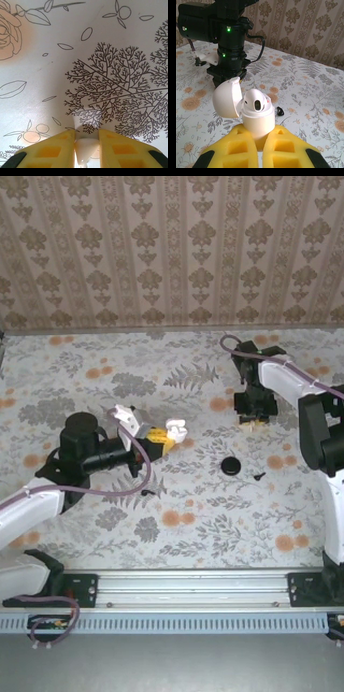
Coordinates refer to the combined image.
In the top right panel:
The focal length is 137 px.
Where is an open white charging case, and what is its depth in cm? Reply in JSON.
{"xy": [257, 117], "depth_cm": 7.5}
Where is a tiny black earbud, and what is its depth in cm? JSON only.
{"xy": [280, 112], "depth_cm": 35.9}
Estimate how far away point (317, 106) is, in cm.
40.5
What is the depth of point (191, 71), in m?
0.456
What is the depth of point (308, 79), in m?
0.516
